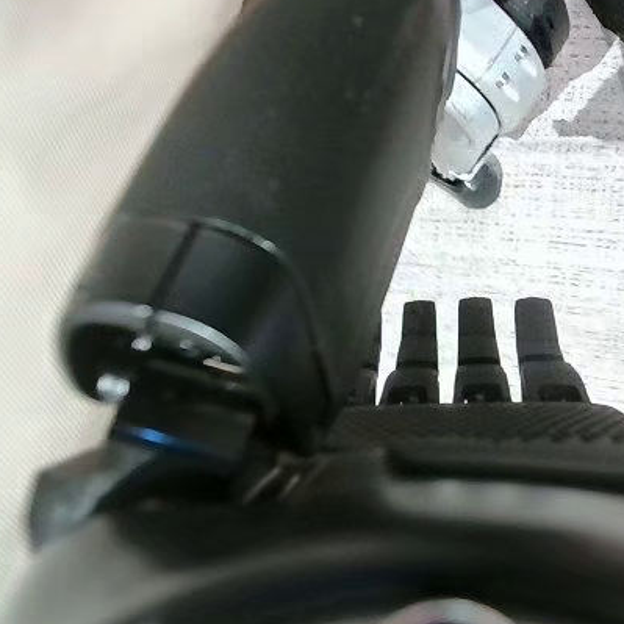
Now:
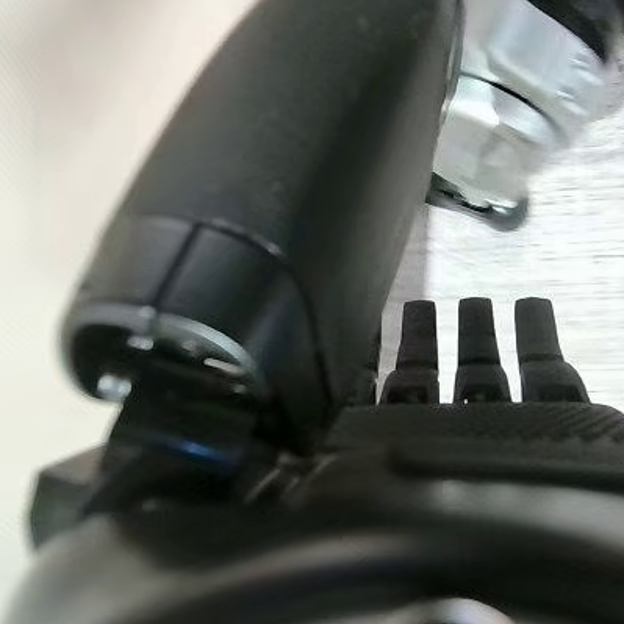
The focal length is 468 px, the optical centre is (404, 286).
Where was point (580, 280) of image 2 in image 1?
[538, 264]
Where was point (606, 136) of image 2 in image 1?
[581, 128]
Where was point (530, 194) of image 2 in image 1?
[502, 176]
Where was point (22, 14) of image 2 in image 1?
out of view
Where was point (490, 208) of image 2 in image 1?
[462, 184]
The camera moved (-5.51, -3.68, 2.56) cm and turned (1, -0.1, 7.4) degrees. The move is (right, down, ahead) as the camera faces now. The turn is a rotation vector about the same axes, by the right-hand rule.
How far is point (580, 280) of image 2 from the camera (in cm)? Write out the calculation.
In image 1: (538, 264)
Lens distortion: small
Corrected for the turn = (538, 264) rotated by (-1, 0.1, -7.4) degrees = (535, 255)
Disparity in x = 535 - 580 = -45 px
Pixels from centre = 535 - 404 = 131 px
Depth = (focal length * move right - pixels from centre * move ahead) / disparity = (468 * (-5.51) - 131 * 2.56) / (-45) = (-2578.68 - 335.36) / (-45) = -2914.04 / (-45) = 64.8 cm
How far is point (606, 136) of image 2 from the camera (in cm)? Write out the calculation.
In image 1: (581, 128)
Lens distortion: small
Corrected for the turn = (581, 128) rotated by (-1, 0.1, -7.4) degrees = (560, 116)
Disparity in x = 560 - 606 = -46 px
Pixels from centre = 560 - 404 = 156 px
Depth = (focal length * move right - pixels from centre * move ahead) / disparity = (468 * (-5.51) - 156 * 2.56) / (-46) = (-2578.68 - 399.36) / (-46) = -2978.04 / (-46) = 64.7 cm
